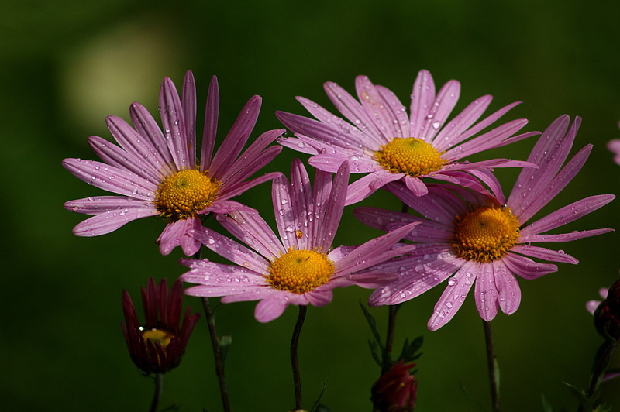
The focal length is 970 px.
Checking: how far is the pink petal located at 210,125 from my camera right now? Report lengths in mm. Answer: 237
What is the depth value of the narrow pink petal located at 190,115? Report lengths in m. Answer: 0.239
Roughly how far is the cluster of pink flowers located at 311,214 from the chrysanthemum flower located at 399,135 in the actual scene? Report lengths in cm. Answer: 4.2
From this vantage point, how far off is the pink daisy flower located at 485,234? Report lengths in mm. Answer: 229
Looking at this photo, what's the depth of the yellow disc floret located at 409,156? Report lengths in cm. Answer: 24.0
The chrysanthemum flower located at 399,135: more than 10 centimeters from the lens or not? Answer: yes
